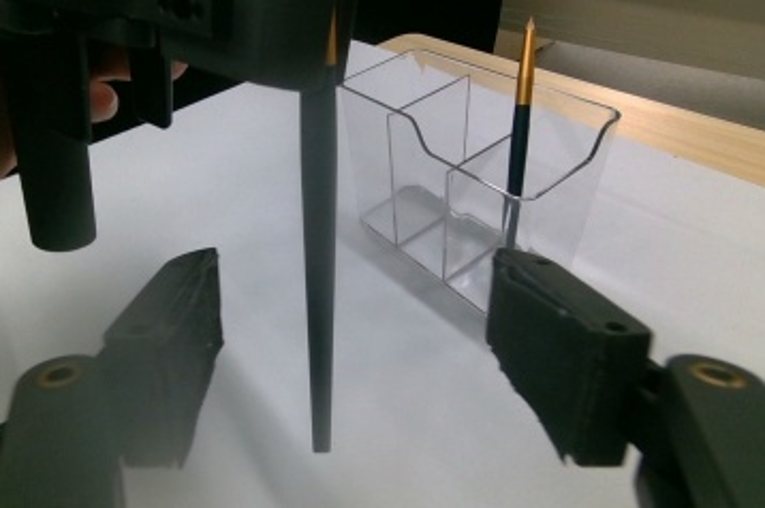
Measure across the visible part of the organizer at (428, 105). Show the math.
Physical size ~ 12.9 cm
Opposite edges: (351, 146), (583, 221)
Apparent size = sqrt((583 - 351)**2 + (221 - 146)**2) = 244 px
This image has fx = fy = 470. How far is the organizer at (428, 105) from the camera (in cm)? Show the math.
Depth = focal length * physical size / apparent size = 470 * 12.9 / 244 = 24.8 cm
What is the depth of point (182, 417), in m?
0.08
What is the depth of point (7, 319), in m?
0.31
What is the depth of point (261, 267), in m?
0.31
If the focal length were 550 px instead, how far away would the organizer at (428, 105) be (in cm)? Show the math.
Depth = focal length * physical size / apparent size = 550 * 12.9 / 244 = 29.1 cm
